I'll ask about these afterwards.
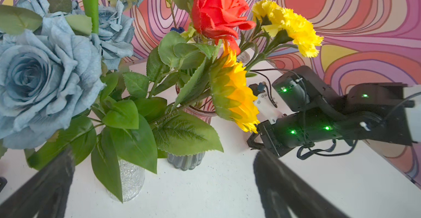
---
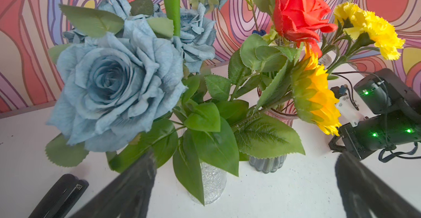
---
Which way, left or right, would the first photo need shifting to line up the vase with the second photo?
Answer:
right
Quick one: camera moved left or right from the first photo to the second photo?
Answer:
left
